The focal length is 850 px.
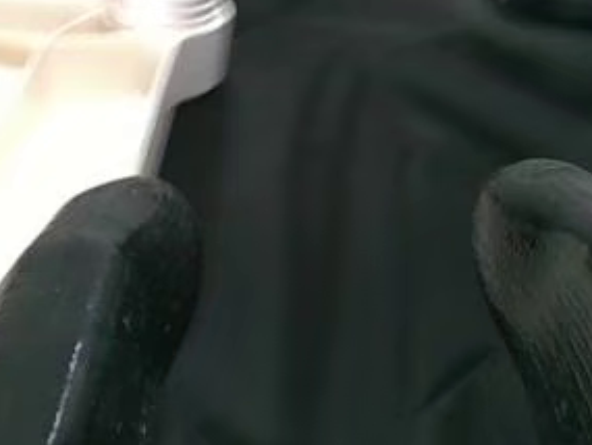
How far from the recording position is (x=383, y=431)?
229 mm

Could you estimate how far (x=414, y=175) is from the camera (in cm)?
32.4

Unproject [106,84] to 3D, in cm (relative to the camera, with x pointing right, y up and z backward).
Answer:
(-7.3, 5.4, -32.0)

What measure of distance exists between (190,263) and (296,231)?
196mm

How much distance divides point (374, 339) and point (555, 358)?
173 mm

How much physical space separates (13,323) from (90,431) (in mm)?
11

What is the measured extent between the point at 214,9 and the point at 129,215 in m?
0.275

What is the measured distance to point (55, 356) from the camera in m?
0.063

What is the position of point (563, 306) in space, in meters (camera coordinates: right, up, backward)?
(0.025, -0.008, -0.079)

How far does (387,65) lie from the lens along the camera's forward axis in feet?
1.281

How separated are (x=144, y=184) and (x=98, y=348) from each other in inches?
1.20

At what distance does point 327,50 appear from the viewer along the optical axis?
396 mm

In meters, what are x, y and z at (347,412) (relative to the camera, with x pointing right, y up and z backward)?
(0.014, -0.051, -0.233)

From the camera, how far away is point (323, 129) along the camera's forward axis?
1.123ft

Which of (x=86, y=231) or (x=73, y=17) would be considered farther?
(x=73, y=17)

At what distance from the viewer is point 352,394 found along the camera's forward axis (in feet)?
0.778

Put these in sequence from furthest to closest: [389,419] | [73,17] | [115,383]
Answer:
[73,17] → [389,419] → [115,383]

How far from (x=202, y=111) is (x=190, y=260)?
259 mm

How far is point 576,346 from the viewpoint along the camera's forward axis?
3.03 inches

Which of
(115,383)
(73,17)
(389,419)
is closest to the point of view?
(115,383)

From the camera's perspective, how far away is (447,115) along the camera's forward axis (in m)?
0.361

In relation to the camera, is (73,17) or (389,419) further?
(73,17)
